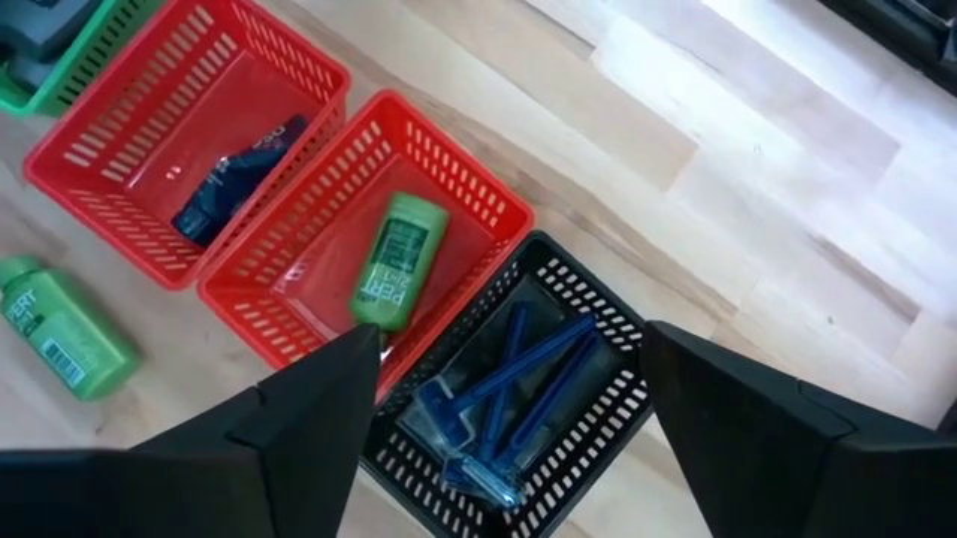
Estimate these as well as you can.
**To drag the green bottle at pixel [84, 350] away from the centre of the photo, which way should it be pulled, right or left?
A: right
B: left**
B

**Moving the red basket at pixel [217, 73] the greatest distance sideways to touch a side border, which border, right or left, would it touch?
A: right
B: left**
A

